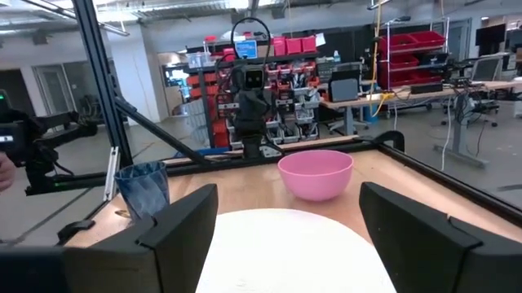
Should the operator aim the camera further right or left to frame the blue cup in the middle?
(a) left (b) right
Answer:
a
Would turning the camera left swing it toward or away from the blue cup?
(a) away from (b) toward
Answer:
b
